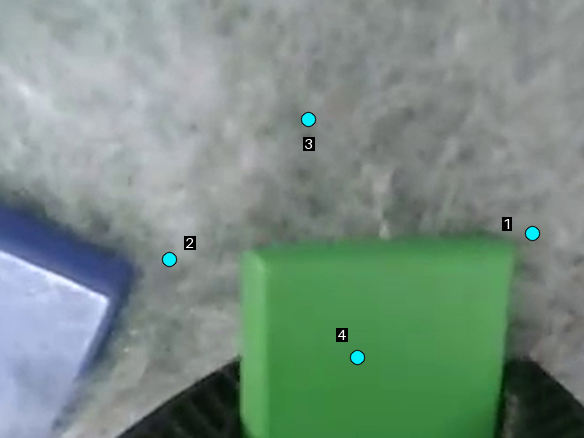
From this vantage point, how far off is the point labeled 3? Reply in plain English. The distance from the camera to the point labeled 3 is 104 millimeters.
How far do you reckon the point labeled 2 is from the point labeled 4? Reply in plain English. The actual distance between the point labeled 2 and the point labeled 4 is close to 32 millimeters.
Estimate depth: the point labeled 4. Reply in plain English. The point labeled 4 has a depth from the camera of 102 millimeters.
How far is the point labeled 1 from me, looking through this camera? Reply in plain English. The camera sees the point labeled 1 at a depth of 108 millimeters.
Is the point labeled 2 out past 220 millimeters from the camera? no
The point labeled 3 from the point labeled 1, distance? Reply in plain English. A string stretched from the point labeled 3 to the point labeled 1 would measure 35 millimeters.
